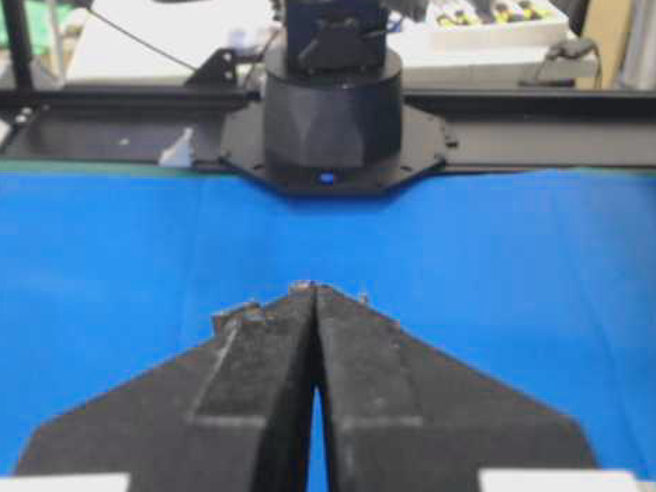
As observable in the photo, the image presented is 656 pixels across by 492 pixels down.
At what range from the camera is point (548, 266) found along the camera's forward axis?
2.277 feet

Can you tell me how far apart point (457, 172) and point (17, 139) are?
1.372 feet

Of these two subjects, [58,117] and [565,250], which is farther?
[58,117]

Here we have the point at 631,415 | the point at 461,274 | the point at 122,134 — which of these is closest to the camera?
the point at 631,415

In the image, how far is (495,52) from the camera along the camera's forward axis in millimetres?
1086

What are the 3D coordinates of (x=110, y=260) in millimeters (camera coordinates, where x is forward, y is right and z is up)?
(693, -165, -11)

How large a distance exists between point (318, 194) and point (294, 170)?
0.038m

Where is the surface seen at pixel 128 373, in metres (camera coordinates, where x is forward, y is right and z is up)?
(0.583, -0.128, -0.081)

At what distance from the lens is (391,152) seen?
0.811 metres

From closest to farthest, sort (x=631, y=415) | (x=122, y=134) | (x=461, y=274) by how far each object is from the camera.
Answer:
(x=631, y=415), (x=461, y=274), (x=122, y=134)

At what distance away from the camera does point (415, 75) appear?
1.056m

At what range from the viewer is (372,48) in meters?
0.766

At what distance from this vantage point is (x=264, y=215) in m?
0.753

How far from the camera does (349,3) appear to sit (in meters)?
0.738

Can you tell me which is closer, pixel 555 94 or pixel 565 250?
pixel 565 250

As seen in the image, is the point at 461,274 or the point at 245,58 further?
the point at 245,58

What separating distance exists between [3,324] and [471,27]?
0.686 m

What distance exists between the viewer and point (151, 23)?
1.241 m

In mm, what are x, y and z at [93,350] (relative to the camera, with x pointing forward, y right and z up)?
(602, -155, -69)

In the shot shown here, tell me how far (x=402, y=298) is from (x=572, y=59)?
526 millimetres

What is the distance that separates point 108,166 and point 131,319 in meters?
0.234

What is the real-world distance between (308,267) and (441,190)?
0.542ft

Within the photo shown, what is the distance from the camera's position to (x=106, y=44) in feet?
3.867
